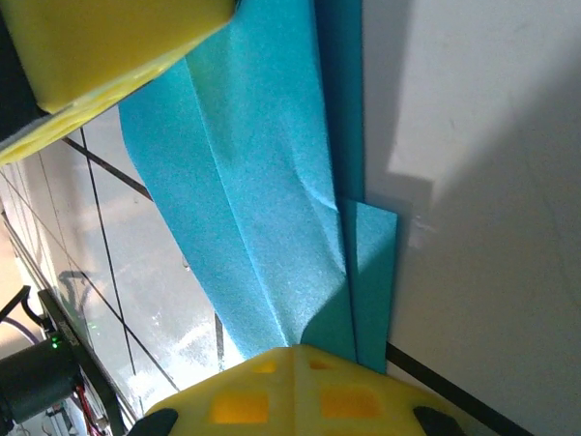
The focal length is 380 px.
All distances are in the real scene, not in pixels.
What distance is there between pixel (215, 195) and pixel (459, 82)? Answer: 2.6 inches
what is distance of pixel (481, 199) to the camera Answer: 2.0 inches
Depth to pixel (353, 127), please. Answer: 2.5 inches
